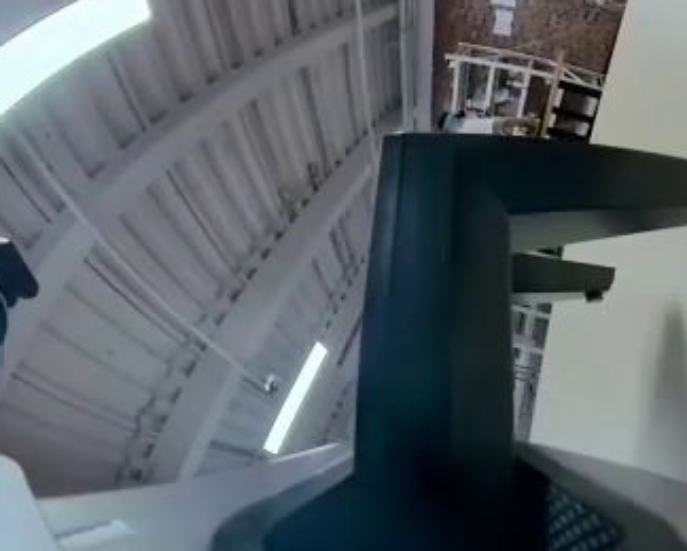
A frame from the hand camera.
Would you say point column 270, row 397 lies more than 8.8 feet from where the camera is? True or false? True
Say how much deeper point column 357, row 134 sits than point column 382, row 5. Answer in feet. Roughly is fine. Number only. 3
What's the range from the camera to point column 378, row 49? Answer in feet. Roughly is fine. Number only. 12
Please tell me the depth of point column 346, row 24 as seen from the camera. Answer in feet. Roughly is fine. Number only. 9
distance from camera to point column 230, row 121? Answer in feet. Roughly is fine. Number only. 8
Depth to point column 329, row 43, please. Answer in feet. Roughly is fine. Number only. 8
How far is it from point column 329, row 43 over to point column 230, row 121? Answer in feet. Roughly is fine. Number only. 4
